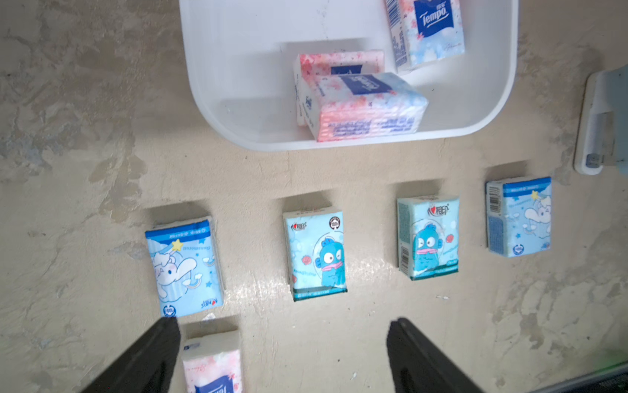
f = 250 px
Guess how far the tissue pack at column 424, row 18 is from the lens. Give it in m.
About 0.219 m from the camera.
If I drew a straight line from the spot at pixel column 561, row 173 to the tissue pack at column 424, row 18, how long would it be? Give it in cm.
Around 24.2 cm.
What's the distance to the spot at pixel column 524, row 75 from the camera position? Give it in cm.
Somewhere near 28.9 cm.
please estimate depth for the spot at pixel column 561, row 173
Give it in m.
Depth: 0.320 m.
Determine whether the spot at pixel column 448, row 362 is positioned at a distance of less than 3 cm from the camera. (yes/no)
No
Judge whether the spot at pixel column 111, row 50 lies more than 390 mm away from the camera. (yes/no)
No
